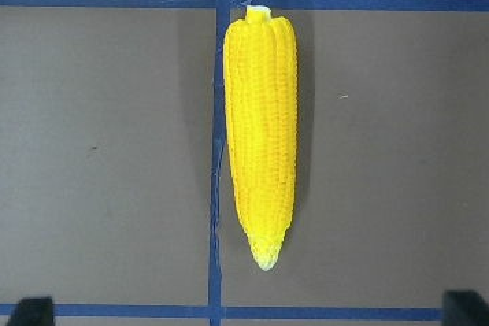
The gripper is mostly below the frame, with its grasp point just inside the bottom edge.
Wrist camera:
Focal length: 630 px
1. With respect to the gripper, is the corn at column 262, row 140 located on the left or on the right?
Right
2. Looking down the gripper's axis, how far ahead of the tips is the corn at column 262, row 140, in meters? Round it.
Approx. 0.27 m
